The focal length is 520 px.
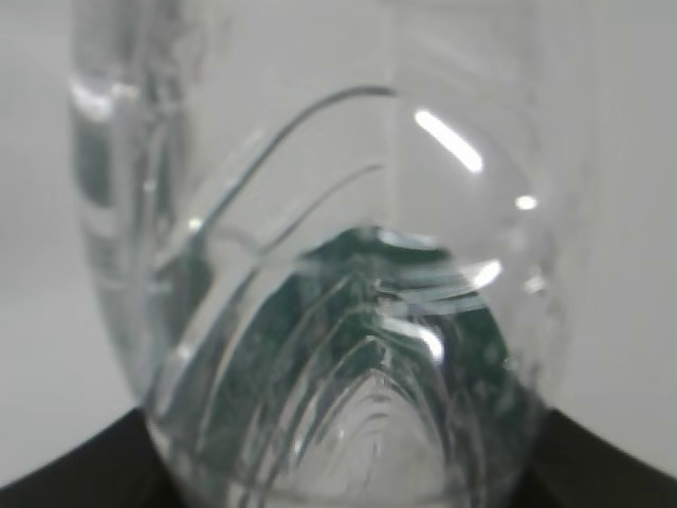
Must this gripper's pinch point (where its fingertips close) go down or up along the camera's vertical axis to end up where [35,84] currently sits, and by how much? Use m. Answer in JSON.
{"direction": "up", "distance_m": 0.106}

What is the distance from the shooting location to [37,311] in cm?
31.9

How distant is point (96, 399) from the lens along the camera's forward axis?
1.275ft

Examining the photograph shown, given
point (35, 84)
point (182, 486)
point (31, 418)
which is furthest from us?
point (31, 418)

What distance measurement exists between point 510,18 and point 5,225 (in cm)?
33.0

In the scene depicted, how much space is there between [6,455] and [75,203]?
0.544 feet

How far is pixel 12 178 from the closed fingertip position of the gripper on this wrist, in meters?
0.243

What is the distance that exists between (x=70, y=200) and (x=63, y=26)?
9.8cm

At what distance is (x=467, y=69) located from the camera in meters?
0.348

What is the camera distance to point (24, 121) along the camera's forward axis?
277mm

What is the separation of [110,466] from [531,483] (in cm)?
5.3

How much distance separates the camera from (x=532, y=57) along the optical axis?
344 millimetres

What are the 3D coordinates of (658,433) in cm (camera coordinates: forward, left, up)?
(31.4, -19.1, -11.9)

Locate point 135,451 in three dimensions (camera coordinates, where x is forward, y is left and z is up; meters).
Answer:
(0.071, 0.028, -0.029)

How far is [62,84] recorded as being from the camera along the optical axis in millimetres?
290

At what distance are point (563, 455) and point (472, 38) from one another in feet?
1.071

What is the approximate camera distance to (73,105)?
29.8 centimetres

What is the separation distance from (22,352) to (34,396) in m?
0.036

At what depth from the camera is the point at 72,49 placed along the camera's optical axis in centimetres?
28.8

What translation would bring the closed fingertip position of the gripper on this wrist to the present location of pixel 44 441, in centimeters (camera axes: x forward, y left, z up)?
(23.3, 19.9, -11.4)

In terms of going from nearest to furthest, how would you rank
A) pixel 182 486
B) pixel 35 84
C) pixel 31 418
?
1. pixel 182 486
2. pixel 35 84
3. pixel 31 418

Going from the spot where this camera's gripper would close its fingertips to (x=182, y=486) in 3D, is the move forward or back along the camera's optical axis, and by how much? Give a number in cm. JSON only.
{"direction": "back", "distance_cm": 4.6}

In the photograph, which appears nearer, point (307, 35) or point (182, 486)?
point (182, 486)

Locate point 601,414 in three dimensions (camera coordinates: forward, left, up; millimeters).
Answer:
(323, -160, -110)

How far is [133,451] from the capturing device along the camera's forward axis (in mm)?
71

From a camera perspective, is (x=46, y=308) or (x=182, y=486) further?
(x=46, y=308)
